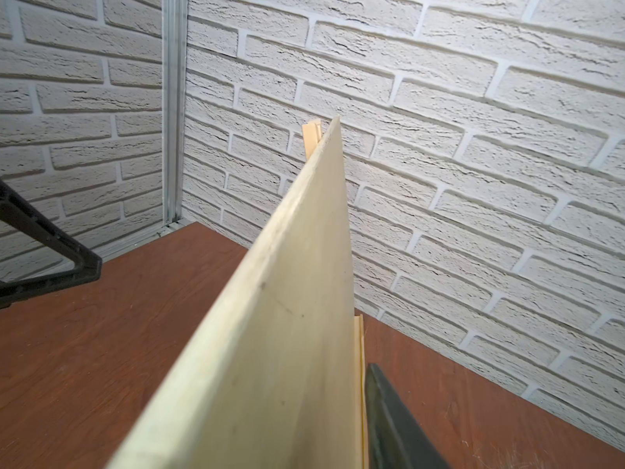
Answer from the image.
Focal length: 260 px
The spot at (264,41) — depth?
about 47.7cm

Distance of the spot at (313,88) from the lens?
about 47.0cm

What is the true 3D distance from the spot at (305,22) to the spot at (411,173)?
about 29.7cm

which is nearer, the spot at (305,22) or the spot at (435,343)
the spot at (305,22)

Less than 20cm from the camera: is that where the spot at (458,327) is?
nope

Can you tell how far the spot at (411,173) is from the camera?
about 45.5cm

